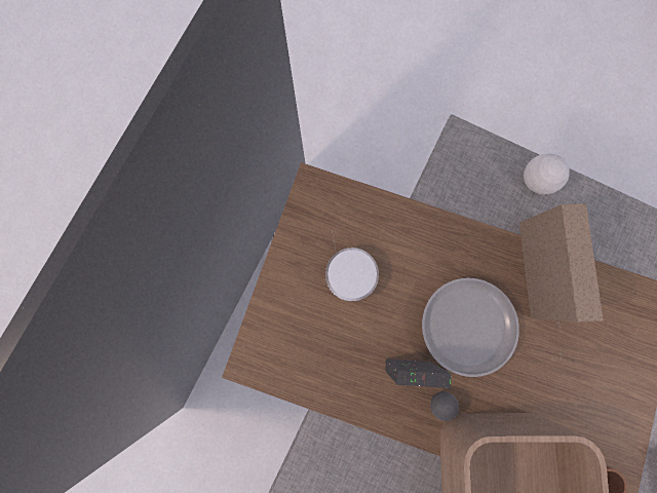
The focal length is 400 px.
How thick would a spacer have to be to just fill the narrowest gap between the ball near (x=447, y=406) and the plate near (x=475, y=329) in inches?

1.2 in

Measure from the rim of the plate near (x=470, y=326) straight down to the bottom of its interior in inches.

0.5 in

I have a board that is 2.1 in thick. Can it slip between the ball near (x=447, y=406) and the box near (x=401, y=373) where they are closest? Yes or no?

no

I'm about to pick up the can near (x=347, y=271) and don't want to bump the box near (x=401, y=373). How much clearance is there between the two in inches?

4.1 in

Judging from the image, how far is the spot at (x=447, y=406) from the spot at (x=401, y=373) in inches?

4.8 in

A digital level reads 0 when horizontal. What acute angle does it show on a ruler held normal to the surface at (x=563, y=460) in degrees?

0 deg

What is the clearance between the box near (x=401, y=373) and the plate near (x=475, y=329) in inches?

0.3 in

